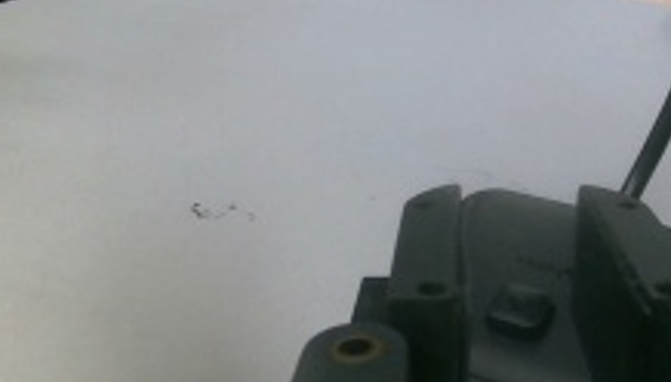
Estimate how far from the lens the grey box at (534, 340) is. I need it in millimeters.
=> roughly 128mm
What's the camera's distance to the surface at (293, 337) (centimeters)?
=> roughly 21.9cm
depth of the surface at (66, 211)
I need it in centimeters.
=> roughly 30.0cm
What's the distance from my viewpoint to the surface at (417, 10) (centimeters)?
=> roughly 43.7cm
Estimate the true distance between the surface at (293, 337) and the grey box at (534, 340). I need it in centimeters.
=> roughly 10.6cm
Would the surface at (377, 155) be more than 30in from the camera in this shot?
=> no
